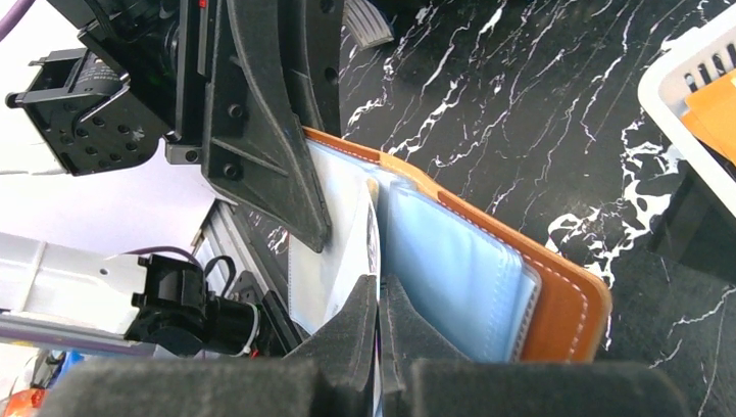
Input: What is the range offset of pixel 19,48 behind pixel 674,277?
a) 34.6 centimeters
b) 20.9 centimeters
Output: a
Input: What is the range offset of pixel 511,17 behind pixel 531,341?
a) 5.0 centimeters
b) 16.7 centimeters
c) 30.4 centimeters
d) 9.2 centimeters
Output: c
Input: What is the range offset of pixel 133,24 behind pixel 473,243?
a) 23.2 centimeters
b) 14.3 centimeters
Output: b
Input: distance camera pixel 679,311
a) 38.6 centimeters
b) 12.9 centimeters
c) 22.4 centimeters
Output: c
